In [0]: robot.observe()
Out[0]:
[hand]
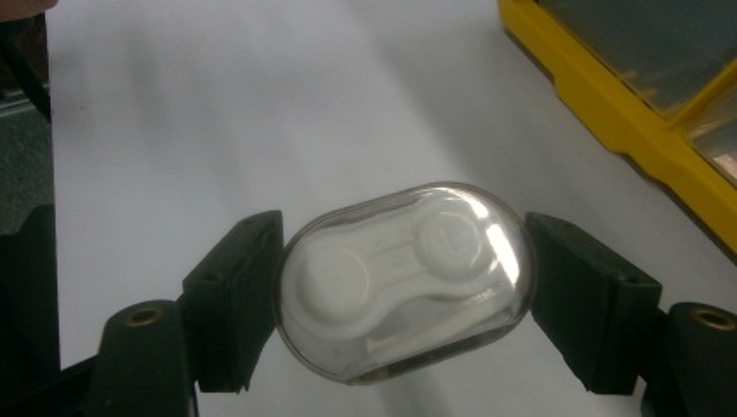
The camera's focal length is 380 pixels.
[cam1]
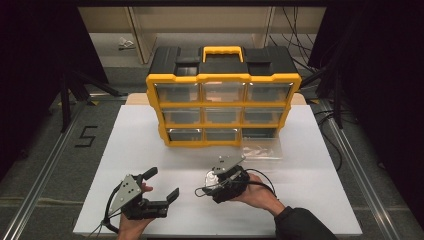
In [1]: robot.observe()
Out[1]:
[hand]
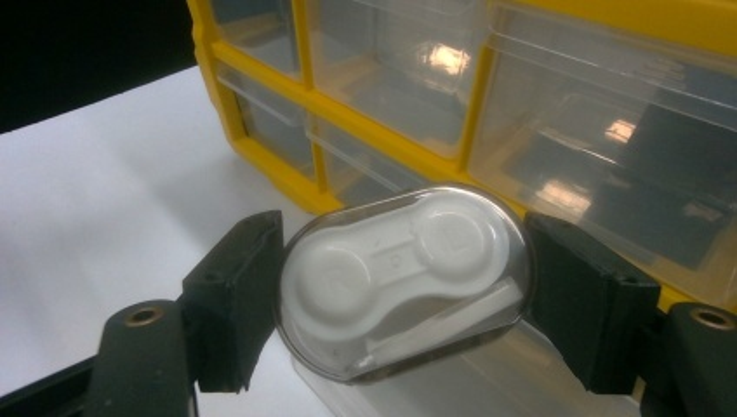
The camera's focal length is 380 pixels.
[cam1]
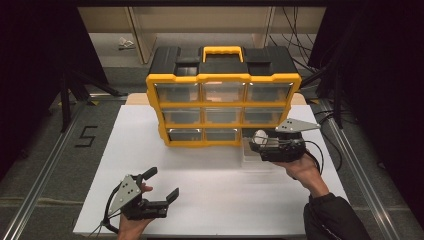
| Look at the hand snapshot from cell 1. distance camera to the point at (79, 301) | 11.0 in |
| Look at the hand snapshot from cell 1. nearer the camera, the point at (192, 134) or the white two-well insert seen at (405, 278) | the white two-well insert seen at (405, 278) |
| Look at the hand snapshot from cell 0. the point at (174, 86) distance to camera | 9.0 in |
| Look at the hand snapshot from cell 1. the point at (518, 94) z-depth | 6.1 in |
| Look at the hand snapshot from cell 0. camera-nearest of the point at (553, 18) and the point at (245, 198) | the point at (245, 198) |
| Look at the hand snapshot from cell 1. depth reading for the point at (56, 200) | 13.9 in |
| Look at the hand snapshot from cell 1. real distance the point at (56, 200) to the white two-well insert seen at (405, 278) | 16.2 in |
